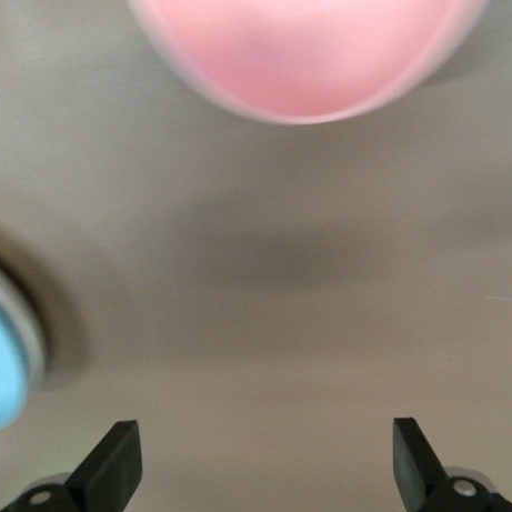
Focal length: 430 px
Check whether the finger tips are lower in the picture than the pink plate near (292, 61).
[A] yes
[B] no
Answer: A
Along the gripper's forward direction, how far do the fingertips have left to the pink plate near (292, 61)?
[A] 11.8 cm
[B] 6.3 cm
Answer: B
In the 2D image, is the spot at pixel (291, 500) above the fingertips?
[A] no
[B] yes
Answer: A
